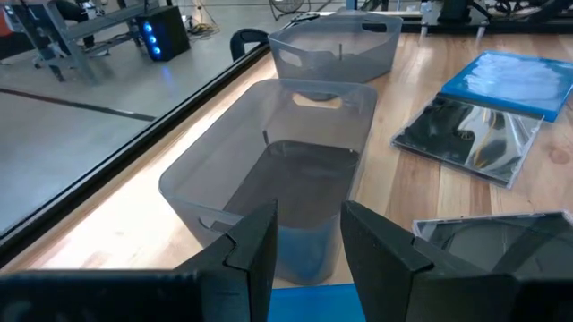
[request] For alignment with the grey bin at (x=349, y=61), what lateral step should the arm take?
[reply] Close to 0.080 m to the right.
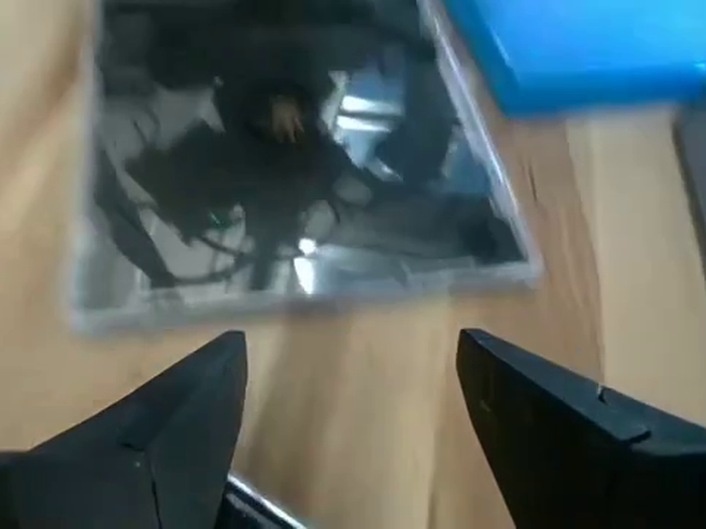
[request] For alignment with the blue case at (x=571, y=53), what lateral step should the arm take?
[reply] Close to 0.092 m to the right.
